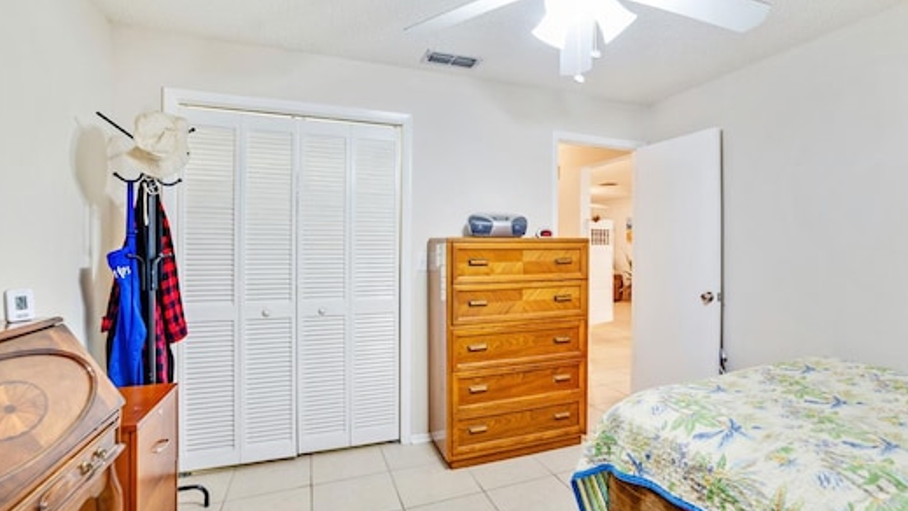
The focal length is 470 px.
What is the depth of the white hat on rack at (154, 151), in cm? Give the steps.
Edge pixels: (169, 113), (150, 177)
Actual size ≈ 31.2 cm
Size in the image = √((169 - 150)² + (177 - 113)²) = 67 px
Depth = focal length × actual size / size in the image = 470 × 31.2 / 67 = 218.9 cm
